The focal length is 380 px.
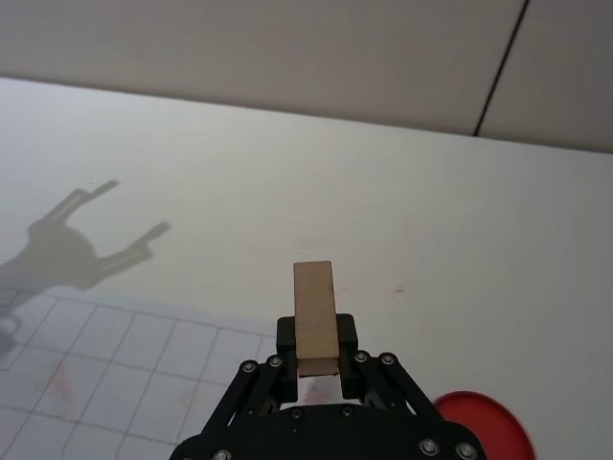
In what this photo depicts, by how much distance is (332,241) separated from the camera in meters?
0.330

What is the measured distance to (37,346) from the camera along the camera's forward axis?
0.274m

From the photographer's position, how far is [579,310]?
28.5 centimetres

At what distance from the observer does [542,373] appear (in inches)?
10.13

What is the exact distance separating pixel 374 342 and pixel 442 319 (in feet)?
0.184

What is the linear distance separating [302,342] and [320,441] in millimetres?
57

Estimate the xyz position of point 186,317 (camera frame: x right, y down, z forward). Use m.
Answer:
(-0.091, 0.067, 0.288)

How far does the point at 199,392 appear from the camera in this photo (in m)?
0.252

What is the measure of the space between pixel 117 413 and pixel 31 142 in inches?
12.69

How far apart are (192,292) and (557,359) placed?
0.274 meters

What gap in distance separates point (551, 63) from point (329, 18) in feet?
0.679

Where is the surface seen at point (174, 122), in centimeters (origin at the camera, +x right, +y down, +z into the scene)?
(-14.8, -12.3, 42.7)

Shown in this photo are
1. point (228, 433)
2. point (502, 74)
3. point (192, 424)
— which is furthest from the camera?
point (502, 74)

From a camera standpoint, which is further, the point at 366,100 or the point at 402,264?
the point at 366,100

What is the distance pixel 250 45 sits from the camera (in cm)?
39.6

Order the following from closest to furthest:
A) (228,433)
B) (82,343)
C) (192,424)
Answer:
1. (228,433)
2. (192,424)
3. (82,343)

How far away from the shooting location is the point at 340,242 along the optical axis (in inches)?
12.95

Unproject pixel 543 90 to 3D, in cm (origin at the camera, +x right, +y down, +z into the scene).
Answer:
(22.7, -13.4, 35.7)

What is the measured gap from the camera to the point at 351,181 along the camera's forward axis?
1.214 ft

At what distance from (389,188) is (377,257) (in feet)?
0.261

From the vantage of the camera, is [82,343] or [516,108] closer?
[82,343]

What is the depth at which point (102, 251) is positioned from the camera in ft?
1.066

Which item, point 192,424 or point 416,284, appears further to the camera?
point 416,284
